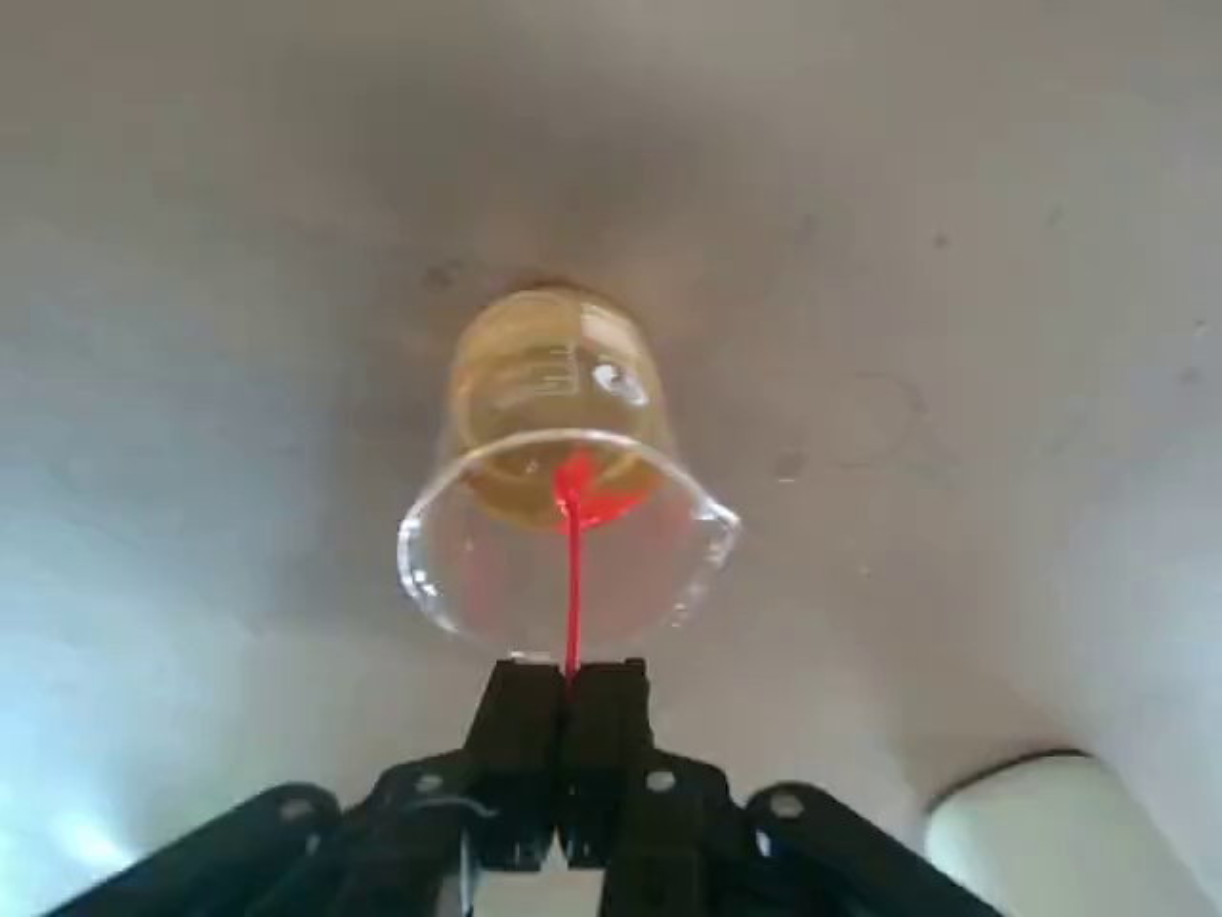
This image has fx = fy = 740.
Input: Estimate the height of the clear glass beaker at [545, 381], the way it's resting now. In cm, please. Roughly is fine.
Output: Its top is 10 cm up.
